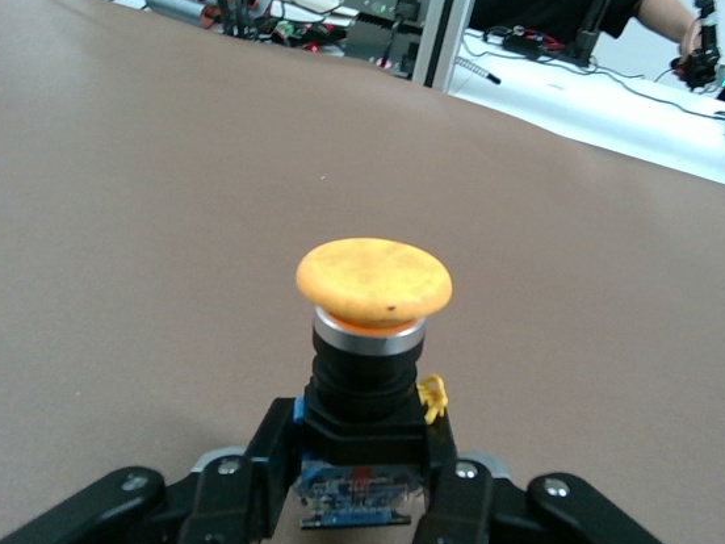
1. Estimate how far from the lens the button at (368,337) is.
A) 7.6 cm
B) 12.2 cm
B
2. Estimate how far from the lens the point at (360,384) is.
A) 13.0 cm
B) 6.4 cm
A
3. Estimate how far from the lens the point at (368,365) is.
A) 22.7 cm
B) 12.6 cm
B
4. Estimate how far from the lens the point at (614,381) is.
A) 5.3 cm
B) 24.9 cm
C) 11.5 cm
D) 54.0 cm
B
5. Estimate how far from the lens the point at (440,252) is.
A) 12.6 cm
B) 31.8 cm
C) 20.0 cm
B
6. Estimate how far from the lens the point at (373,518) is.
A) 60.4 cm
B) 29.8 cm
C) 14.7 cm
C
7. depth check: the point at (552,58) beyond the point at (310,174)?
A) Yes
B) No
A
